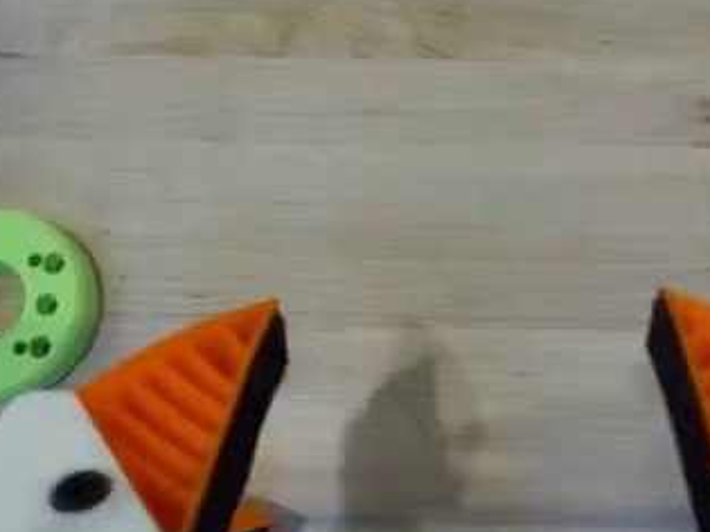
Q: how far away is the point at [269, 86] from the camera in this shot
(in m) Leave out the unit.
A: 0.424
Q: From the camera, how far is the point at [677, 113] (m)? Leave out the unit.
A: 0.399
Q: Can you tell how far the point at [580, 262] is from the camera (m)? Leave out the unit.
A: 0.387
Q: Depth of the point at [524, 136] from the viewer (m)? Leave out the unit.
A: 0.404
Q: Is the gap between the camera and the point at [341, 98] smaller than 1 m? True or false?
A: true
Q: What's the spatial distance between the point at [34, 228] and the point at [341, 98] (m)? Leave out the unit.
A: 0.156
